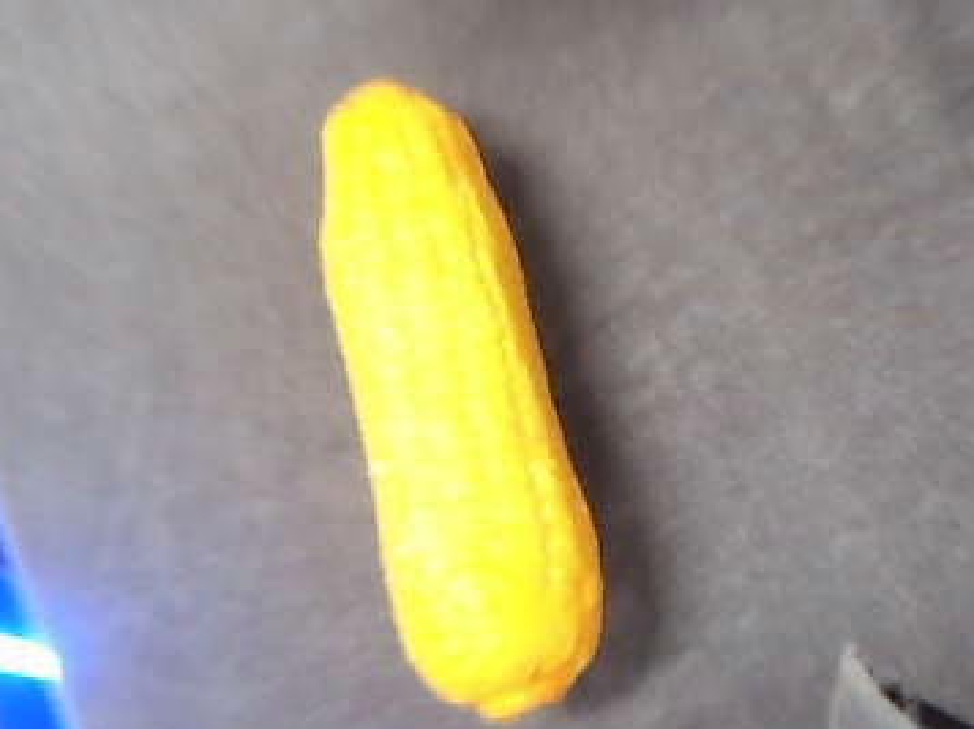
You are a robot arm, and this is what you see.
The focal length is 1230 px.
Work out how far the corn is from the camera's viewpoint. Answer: About 23.0 centimetres
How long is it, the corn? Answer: About 13.0 centimetres
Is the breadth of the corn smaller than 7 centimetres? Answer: Yes
